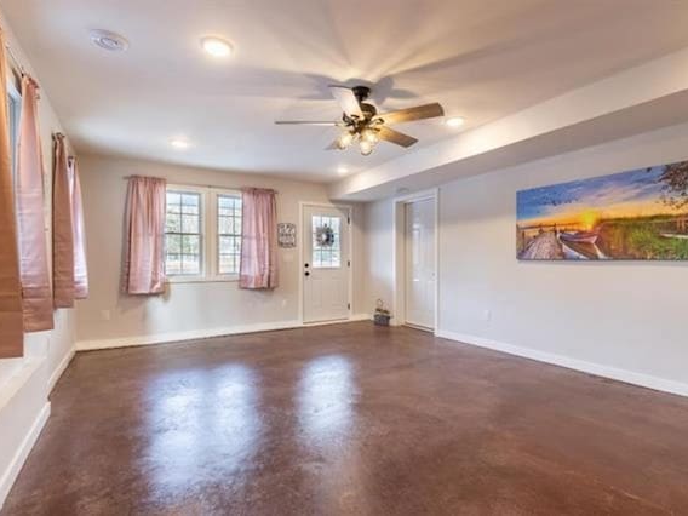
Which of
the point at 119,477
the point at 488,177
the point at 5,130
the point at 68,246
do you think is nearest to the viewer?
the point at 5,130

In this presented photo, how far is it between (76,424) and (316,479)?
198 cm

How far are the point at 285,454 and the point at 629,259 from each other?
3.59m

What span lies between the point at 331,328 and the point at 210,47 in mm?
4962

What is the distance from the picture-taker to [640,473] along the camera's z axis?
2.24 metres

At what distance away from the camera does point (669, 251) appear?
11.4 ft

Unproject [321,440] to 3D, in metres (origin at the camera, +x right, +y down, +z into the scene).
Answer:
(-0.15, 1.23, 2.72)

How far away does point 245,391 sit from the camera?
3.73 meters

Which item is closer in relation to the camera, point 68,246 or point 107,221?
point 68,246

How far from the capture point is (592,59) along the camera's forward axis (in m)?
2.75

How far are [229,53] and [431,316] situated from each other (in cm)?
491

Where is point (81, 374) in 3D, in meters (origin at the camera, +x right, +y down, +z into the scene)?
(-2.72, 1.21, 4.31)

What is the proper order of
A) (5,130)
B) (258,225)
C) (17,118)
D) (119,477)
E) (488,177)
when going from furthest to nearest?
(258,225) → (488,177) → (17,118) → (119,477) → (5,130)

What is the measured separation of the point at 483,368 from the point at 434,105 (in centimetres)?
284

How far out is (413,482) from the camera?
221 centimetres

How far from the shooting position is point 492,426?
9.48 ft

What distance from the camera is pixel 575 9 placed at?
2.20m

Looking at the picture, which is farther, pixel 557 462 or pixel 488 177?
pixel 488 177

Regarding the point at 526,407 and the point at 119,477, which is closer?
the point at 119,477

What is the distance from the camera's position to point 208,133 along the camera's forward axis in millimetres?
4487

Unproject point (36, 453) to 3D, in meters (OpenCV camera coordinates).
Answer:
(-1.91, 1.22, 2.60)

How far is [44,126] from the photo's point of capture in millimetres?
3483

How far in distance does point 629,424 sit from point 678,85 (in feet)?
7.90
